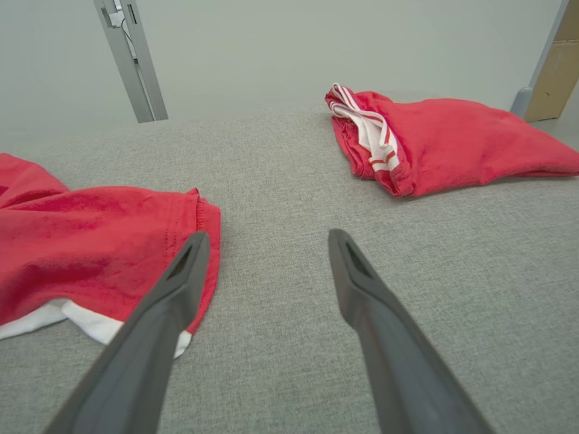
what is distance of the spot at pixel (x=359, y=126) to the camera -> 12.2 inches
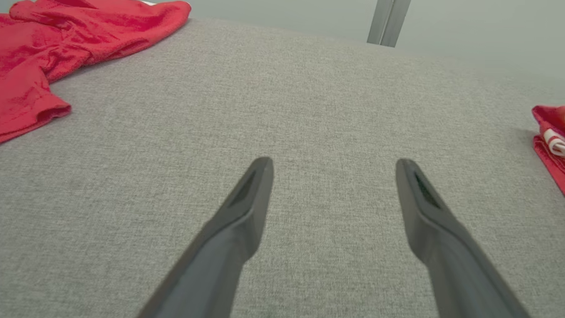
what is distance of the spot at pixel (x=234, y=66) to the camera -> 12.5 inches
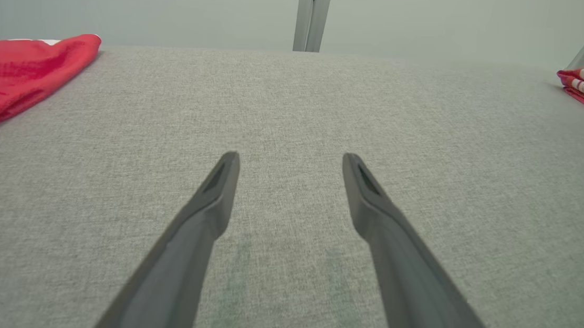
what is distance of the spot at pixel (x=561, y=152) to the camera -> 9.9 inches
